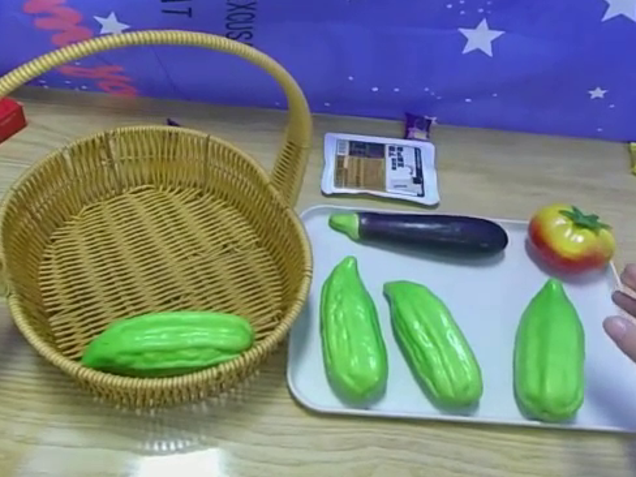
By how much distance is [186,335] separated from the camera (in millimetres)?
484

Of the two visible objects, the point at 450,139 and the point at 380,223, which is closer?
the point at 380,223

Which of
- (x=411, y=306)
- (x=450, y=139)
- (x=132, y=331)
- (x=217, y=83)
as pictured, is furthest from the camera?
(x=450, y=139)

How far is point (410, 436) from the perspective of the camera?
1.700 ft

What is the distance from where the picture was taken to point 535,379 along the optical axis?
510mm

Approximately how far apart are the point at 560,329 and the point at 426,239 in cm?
13.8

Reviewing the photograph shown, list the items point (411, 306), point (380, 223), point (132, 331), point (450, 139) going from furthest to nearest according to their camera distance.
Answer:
point (450, 139) > point (380, 223) > point (411, 306) > point (132, 331)

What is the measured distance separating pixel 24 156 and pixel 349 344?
401mm

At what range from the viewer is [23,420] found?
0.488 meters

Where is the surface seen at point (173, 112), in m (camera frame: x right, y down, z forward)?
(-0.165, -0.160, 0.715)

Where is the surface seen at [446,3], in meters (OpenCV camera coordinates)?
(0.122, -0.245, 0.577)

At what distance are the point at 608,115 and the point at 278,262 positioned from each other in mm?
435

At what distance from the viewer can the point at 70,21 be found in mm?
565

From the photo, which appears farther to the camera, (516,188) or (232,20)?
(516,188)

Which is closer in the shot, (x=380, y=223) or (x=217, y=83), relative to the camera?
(x=380, y=223)

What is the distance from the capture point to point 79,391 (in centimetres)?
50.8

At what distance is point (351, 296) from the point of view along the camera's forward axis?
534 millimetres

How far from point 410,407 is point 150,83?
1.487ft

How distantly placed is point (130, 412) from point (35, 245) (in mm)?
181

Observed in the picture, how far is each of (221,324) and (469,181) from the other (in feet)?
1.125

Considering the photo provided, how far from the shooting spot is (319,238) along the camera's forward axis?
2.060 ft

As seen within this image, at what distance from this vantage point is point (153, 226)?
605 millimetres

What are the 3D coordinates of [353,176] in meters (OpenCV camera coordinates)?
(0.037, -0.073, 0.669)
